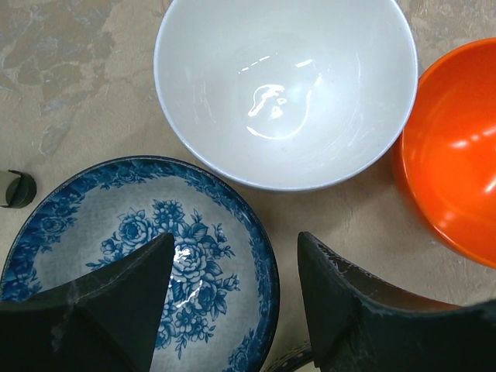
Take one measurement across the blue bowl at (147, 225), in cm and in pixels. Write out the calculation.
Real span ≈ 11.5 cm
Opposite edges: (38, 206), (277, 316)
Span in the image = √((277 - 38)² + (316 - 206)²) = 263 px
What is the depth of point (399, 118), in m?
0.131
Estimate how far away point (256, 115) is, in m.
0.167
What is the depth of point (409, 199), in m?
0.141
